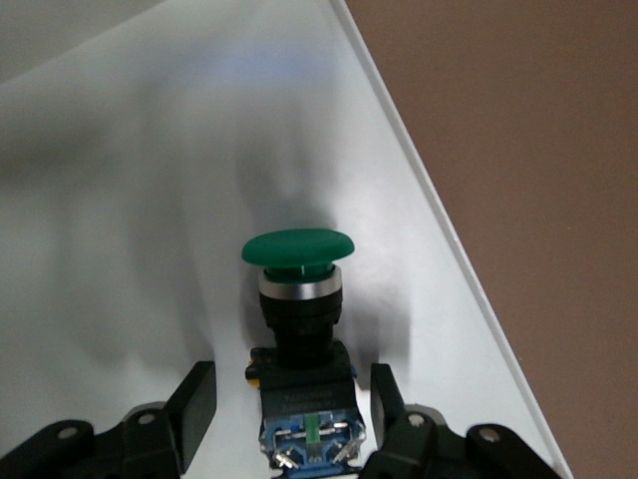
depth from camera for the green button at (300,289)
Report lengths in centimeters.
12.7cm
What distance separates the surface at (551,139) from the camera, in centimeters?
22.9cm
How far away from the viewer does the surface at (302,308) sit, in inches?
5.1in
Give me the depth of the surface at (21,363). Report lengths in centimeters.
14.9cm
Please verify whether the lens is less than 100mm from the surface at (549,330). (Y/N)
N
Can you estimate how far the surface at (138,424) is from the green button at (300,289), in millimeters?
61mm
